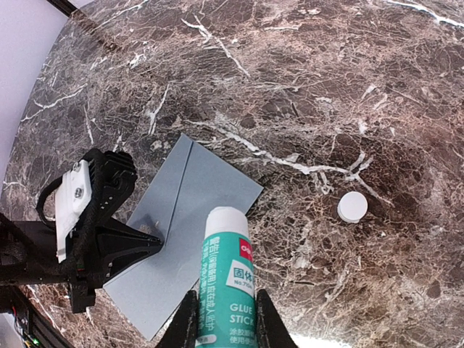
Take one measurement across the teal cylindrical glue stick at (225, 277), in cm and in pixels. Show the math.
True span ≈ 2.2 cm
Edges: (199, 277), (254, 277)
Span in the image = 254 − 199 = 55 px
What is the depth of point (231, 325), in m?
0.07
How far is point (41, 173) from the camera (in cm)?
37.3
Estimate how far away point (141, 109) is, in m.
0.31
